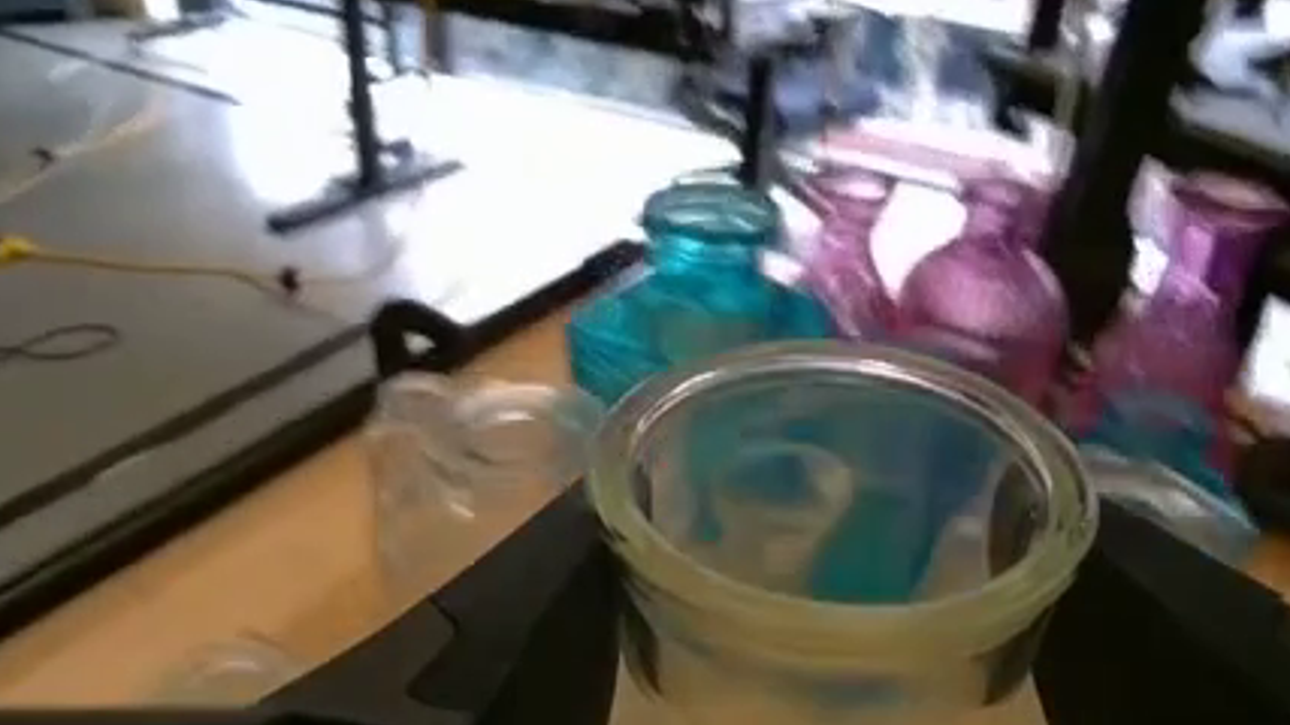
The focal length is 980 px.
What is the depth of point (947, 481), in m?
0.108
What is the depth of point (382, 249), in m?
2.828
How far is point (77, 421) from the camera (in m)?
2.037
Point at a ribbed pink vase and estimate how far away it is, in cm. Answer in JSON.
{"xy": [980, 303], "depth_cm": 33.0}
